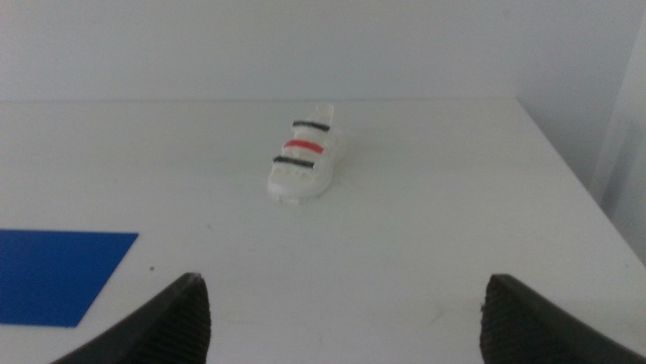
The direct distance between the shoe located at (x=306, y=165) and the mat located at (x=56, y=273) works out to 221 millimeters.
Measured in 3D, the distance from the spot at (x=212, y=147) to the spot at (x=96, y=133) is 140 millimeters.
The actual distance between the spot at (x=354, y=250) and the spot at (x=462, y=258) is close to 87 millimeters.
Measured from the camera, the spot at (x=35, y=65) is 636 millimeters away.
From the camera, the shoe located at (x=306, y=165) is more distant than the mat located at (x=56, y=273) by 72 millimeters.
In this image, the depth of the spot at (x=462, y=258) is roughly 370 millimeters.
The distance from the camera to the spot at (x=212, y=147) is 523 millimeters.
